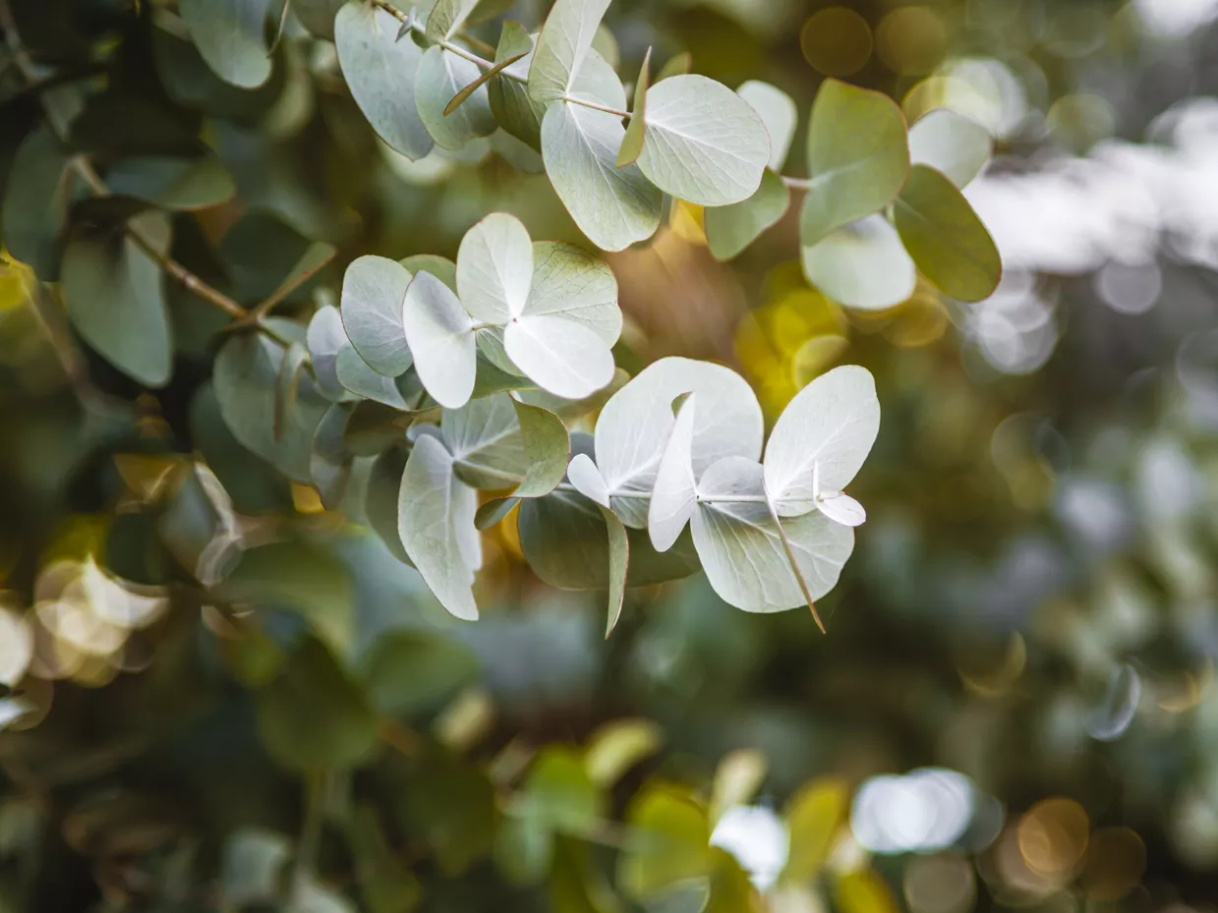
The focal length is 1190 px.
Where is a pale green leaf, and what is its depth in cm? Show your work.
Position in the image: (439, 526)
Endpoints: (422, 435), (462, 617)
Size in the image = √((462 − 422)² + (617 − 435)²) = 186 px
Actual size ≈ 4.4 cm
Depth = focal length × actual size ÷ size in the image = 1190 × 4.4 ÷ 186 = 28.2 cm
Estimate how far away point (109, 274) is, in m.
0.354
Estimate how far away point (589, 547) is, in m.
0.290
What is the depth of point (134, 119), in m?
0.361
